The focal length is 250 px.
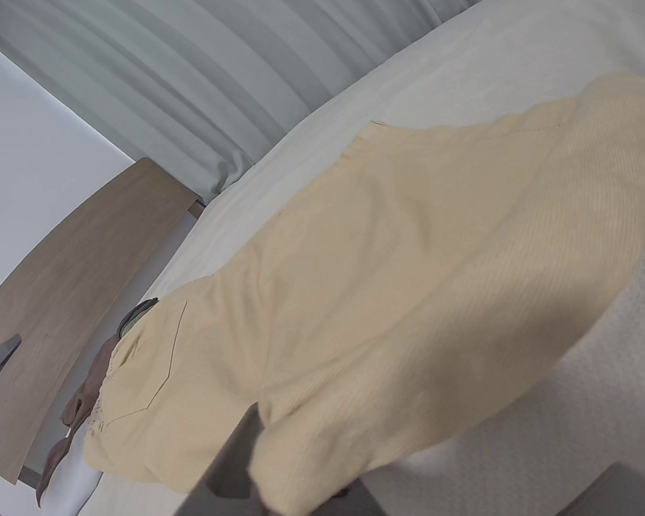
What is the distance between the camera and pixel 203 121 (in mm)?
993

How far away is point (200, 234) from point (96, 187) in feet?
2.423

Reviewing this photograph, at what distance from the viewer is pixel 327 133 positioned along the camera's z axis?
444 millimetres

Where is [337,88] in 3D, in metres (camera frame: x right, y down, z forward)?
(0.081, -0.664, 0.879)

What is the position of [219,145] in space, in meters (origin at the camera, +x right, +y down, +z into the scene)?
(-0.483, -0.556, 1.072)

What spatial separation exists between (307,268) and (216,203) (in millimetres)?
1011

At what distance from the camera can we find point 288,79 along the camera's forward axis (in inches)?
34.54

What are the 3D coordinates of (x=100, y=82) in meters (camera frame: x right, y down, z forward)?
(-1.029, -0.899, 0.749)

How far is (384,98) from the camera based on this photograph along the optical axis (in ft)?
1.170

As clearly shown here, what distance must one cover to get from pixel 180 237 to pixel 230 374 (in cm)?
118.7

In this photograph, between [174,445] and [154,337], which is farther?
[154,337]

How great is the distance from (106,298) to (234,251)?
0.790 metres

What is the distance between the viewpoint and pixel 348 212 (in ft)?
0.496

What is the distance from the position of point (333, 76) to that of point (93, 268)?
1.198 metres

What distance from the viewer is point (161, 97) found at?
2.878ft

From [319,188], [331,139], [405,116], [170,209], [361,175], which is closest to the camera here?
[361,175]

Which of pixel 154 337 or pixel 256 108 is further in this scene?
pixel 256 108

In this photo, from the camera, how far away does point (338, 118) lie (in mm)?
483

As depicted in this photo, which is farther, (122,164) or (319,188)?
(122,164)

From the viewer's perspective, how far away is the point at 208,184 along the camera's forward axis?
116.1cm

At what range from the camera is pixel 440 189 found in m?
0.111

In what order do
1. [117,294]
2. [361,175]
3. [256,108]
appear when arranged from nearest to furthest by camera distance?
[361,175] → [117,294] → [256,108]

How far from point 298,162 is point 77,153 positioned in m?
1.271
